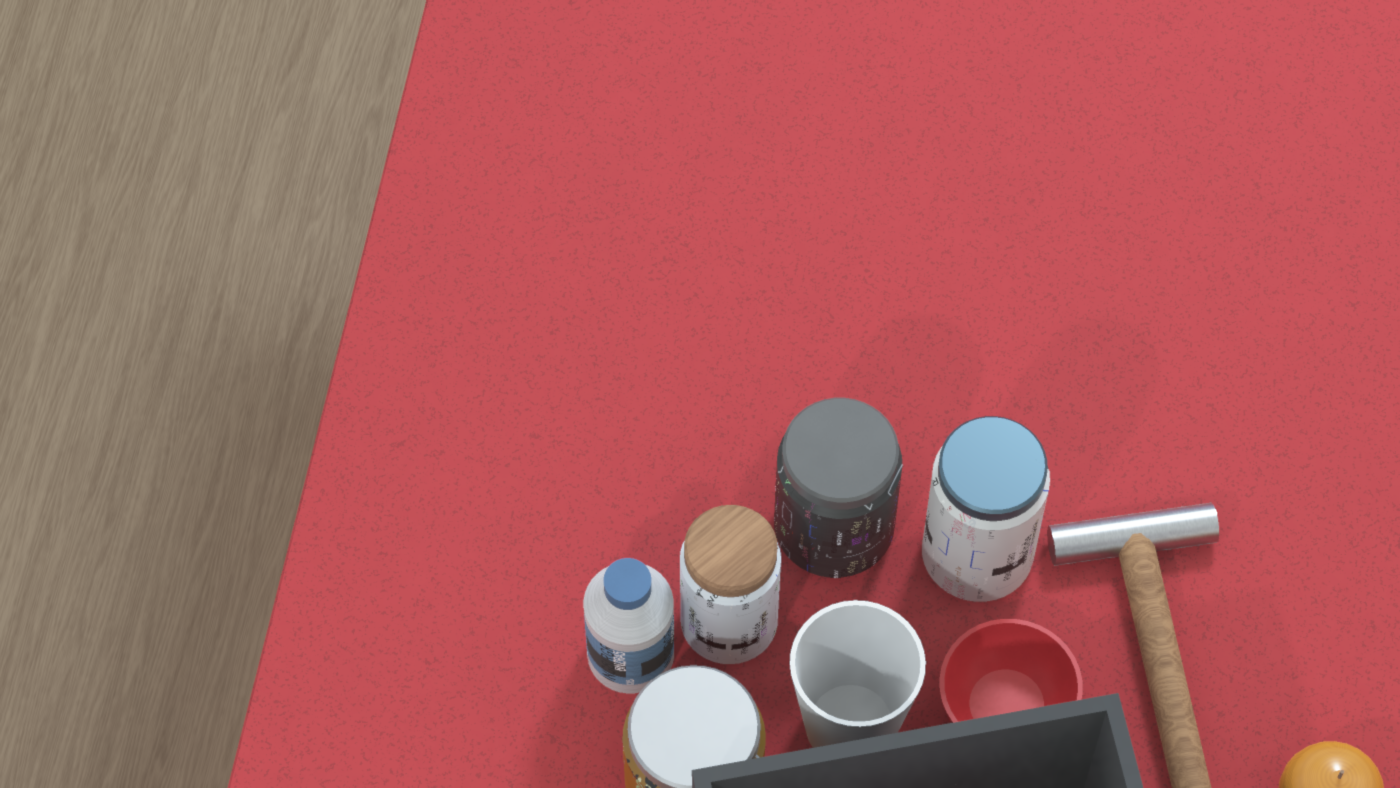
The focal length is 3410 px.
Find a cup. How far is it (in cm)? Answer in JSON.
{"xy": [855, 672], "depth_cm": 220.5}
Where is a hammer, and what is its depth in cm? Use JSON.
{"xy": [1151, 612], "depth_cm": 222.0}
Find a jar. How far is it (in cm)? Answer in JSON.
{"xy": [689, 727], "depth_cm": 210.6}
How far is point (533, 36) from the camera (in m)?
2.45
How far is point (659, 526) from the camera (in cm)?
227.5
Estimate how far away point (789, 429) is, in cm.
217.4
